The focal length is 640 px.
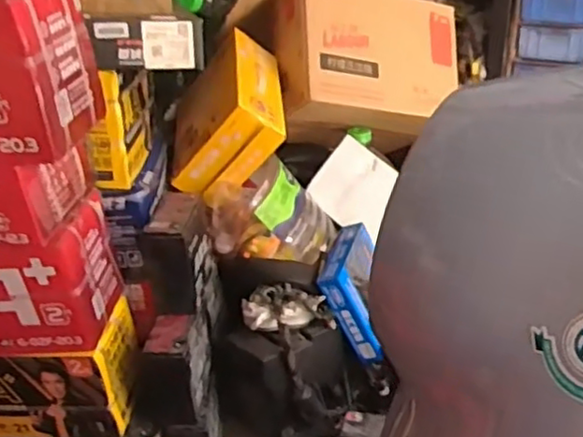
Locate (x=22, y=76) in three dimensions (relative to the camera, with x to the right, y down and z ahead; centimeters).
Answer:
(-36.2, -18.5, 91.7)

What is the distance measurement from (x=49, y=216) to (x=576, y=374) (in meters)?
0.905

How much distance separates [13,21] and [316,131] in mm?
818

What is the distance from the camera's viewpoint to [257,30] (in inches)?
69.09

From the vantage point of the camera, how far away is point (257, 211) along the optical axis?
1415 millimetres

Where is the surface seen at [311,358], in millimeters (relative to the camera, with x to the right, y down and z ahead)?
(43, 309, 1371)

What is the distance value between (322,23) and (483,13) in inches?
29.04

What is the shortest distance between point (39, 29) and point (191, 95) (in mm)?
695

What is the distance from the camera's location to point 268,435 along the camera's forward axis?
1364mm

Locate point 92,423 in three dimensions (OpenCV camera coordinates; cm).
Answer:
(-37.9, 39.1, 118.3)

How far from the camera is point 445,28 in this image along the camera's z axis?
172.3 centimetres

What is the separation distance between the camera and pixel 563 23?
1.928m

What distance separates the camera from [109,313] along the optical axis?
1183mm

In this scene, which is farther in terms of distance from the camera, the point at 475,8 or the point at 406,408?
the point at 475,8

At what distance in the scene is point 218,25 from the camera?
60.85 inches

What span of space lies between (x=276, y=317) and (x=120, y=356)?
31.8 cm

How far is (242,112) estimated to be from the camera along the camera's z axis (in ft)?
4.361

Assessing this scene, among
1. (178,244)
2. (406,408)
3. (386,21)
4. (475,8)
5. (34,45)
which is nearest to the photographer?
(406,408)

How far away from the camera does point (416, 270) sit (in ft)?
1.442

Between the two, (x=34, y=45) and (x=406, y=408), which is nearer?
(x=406, y=408)

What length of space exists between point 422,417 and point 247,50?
122.6 centimetres

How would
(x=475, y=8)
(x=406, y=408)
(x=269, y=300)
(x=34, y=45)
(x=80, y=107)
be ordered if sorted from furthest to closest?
(x=475, y=8) → (x=269, y=300) → (x=80, y=107) → (x=34, y=45) → (x=406, y=408)

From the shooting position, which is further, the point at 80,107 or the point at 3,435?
the point at 3,435
